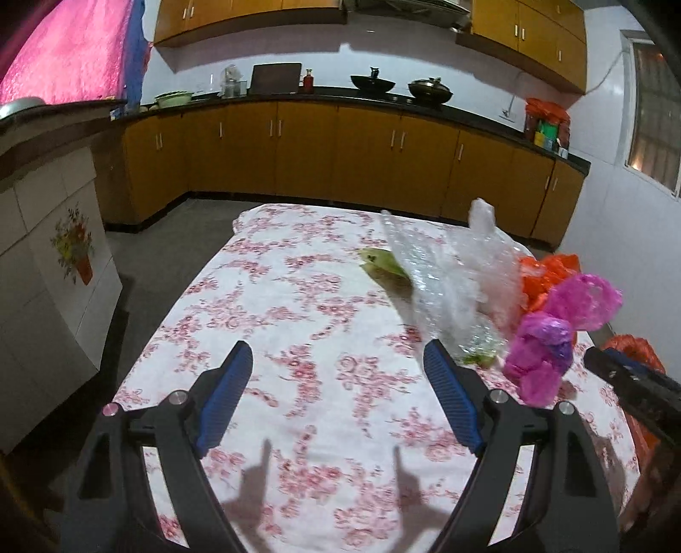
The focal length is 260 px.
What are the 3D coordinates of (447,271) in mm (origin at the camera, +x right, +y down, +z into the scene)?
(109, -7, 248)

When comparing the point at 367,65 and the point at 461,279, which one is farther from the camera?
the point at 367,65

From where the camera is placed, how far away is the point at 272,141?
1.465 m

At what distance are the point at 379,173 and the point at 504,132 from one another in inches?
35.86

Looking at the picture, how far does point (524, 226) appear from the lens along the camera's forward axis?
1.578m

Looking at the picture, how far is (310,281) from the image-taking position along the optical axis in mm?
299

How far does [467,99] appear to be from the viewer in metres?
1.549

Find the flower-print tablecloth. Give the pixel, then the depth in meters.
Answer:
(298, 298), 0.274 meters

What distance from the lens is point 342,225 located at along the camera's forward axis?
0.420m

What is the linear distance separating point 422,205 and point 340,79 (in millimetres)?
1194

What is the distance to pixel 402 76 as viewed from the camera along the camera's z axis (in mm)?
1527

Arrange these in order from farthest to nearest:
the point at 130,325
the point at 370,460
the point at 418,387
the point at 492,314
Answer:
1. the point at 130,325
2. the point at 492,314
3. the point at 418,387
4. the point at 370,460

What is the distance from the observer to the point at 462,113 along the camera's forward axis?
161.8 cm

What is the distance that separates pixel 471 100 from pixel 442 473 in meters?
2.330

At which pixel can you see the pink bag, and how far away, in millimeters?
(549, 340), 167 millimeters

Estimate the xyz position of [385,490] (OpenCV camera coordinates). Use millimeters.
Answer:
(31, 140, 129)

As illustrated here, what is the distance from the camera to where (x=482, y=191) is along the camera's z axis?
1.492 meters

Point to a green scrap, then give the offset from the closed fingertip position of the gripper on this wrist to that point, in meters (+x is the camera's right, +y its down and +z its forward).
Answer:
(375,262), offset (0.043, -0.054, 0.182)

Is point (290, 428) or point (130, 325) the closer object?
point (290, 428)

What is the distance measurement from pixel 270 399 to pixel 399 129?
1580mm
